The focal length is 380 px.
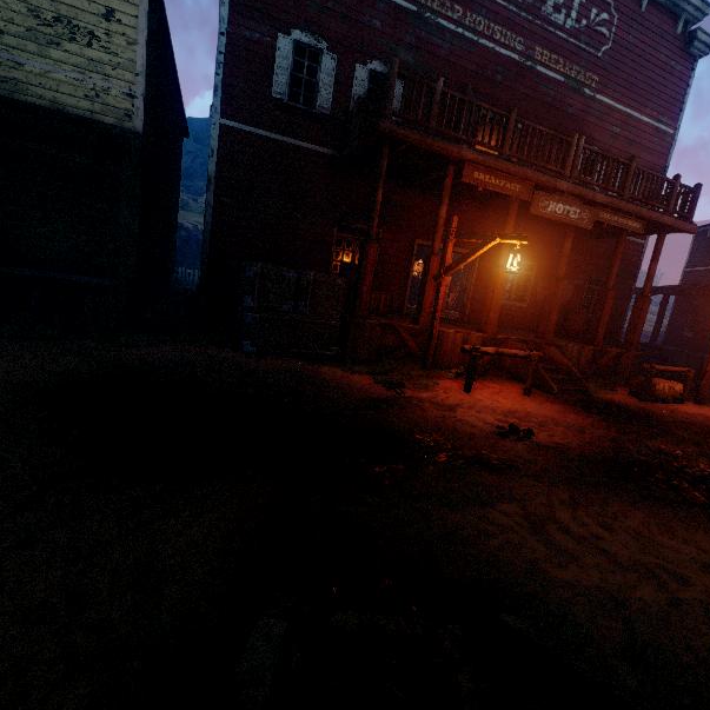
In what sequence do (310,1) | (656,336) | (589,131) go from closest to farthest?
(310,1) → (589,131) → (656,336)

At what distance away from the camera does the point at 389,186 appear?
10.7m

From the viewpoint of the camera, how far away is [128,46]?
8.00m

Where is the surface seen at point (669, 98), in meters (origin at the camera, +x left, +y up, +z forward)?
(-11.43, 9.34, 13.52)

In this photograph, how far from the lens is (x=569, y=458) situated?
4.74 meters

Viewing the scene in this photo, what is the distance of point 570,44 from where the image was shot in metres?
11.7

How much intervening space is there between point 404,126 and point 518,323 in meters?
8.58

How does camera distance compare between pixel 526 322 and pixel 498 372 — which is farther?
pixel 526 322

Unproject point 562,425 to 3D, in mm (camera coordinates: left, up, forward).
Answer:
(-3361, -1139, 6093)

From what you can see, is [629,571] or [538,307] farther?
[538,307]

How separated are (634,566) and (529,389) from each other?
528 cm

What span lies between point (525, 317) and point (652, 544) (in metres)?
11.4

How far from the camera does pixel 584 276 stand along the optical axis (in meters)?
14.1

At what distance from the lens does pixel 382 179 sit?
25.8ft

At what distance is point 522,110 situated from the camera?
38.1 feet

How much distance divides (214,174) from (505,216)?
29.3 ft

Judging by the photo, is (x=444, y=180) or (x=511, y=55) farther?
(x=511, y=55)

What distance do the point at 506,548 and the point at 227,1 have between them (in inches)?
461

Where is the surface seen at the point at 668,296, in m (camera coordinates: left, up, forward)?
(-15.12, 2.86, 18.04)

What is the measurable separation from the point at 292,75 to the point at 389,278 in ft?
18.7

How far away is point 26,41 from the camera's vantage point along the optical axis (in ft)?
24.5

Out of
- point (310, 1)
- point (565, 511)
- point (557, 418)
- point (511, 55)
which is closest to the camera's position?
point (565, 511)

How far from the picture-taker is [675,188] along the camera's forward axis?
1026 centimetres
